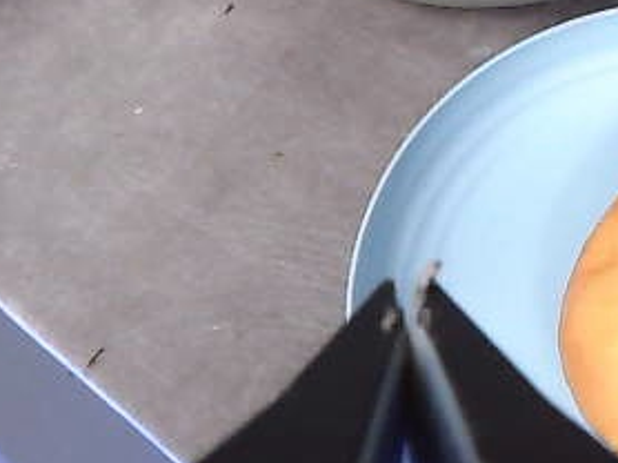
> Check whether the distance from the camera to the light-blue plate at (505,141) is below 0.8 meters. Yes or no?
Yes
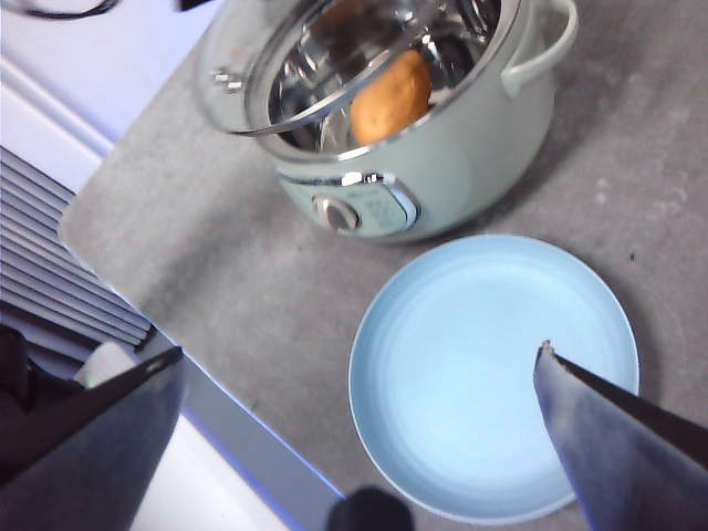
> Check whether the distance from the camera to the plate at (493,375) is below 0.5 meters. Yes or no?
Yes
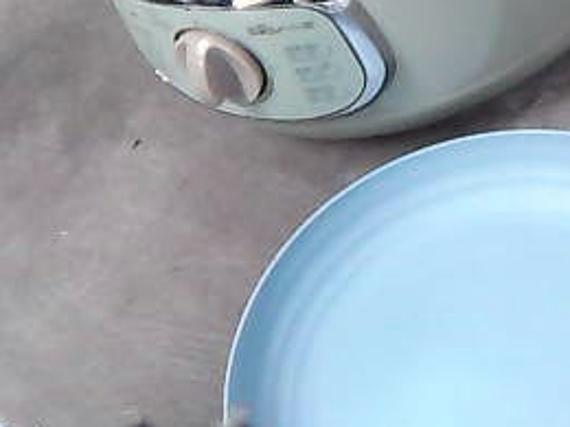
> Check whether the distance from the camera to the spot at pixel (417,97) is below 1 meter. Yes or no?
Yes
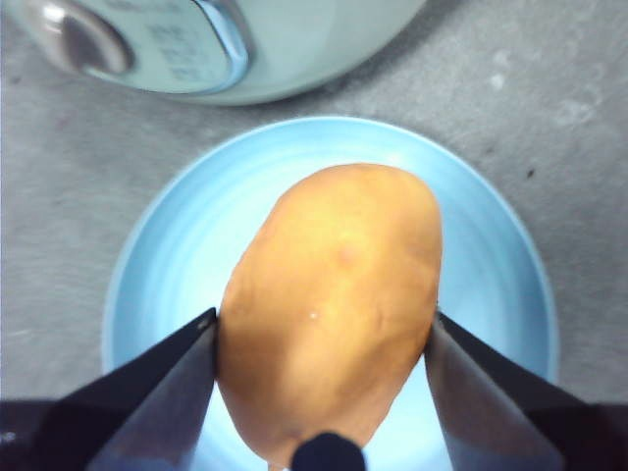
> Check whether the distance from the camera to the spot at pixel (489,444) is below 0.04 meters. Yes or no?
No
